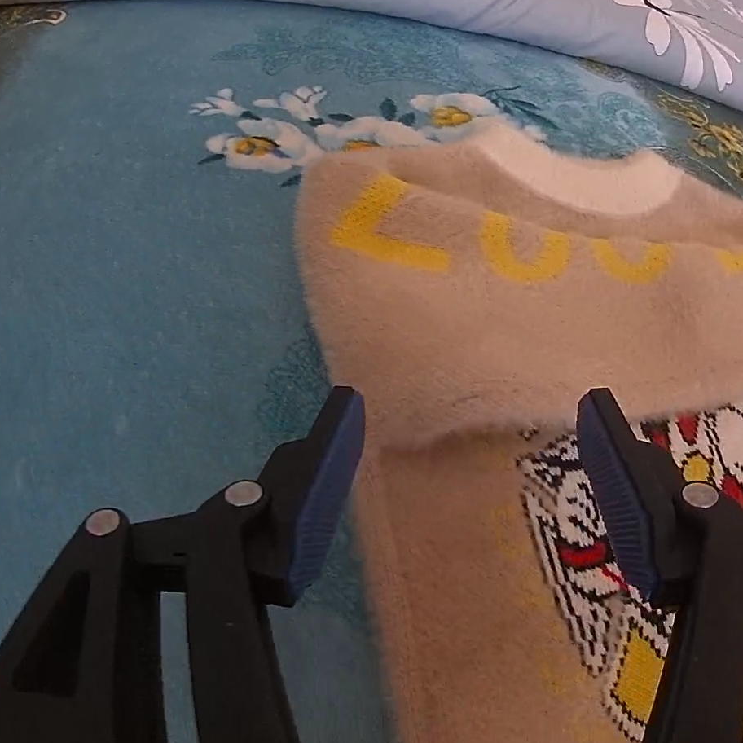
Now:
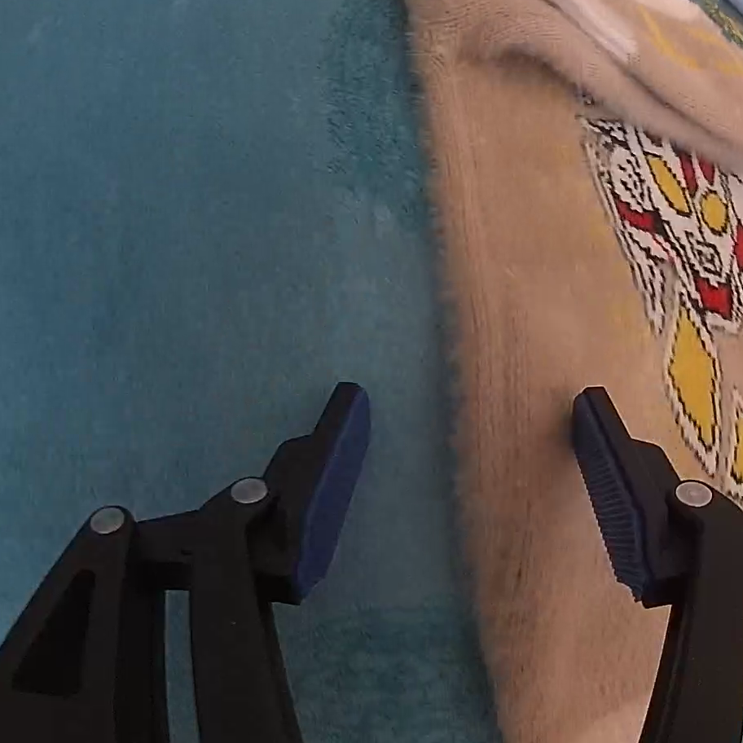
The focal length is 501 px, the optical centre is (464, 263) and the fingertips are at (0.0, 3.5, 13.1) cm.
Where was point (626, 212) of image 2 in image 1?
[571, 556]
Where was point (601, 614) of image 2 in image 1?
out of view
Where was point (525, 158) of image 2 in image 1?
[456, 550]
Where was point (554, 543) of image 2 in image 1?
out of view
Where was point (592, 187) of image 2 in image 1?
[531, 547]
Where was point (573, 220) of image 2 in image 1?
[506, 600]
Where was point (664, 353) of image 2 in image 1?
[606, 684]
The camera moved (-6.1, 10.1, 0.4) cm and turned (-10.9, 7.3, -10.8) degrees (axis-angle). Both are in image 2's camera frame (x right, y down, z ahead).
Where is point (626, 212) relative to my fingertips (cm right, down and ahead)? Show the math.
Same point in image 1: (571, 556)
Lens distortion: too large to triangulate
Depth: about 18.5 cm
Right of the camera: about 6.2 cm
Down from the camera: about -2.0 cm
Offset = (right, down, depth) - fingertips = (6.2, -2.0, 18.5) - (0.0, 3.5, 13.1) = (6.2, -5.5, 5.4) cm
If I closed now, would that point be between the fingertips? no
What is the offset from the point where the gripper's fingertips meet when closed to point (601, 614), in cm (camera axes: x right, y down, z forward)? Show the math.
Same point in image 1: out of view, so can't triangulate
Depth: about 11.1 cm
Right of the camera: about 3.8 cm
Down from the camera: about 9.8 cm
Offset = (right, down, depth) - fingertips = (3.8, 9.8, 11.1) - (0.0, 3.5, 13.1) = (3.8, 6.3, -2.0) cm
If I closed now, would that point be between the fingertips? no
